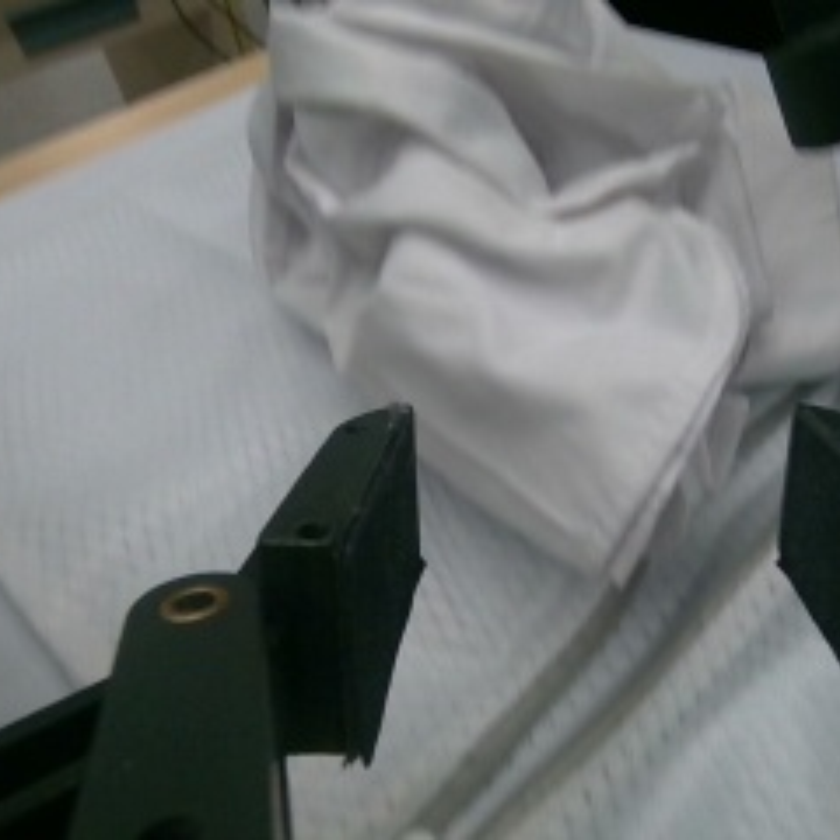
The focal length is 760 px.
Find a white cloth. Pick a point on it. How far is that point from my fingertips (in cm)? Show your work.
Where the fingertips would meet: pixel (586, 470), depth ≈ 11.4 cm
White cloth: pixel (530, 274), depth ≈ 20.5 cm
Forward = object depth - fingertip depth = 20.5 - 11.4 = 9.1 cm
Right of the fingertips ≈ -0.7 cm
Down from the fingertips ≈ -4.7 cm
Distance = √(forward² + right² + down²) = √(9.1² + (-0.7)² + (-4.7)²) = 10.3 cm
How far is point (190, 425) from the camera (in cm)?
25.7
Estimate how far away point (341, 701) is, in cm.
7.4
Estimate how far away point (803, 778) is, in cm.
17.2
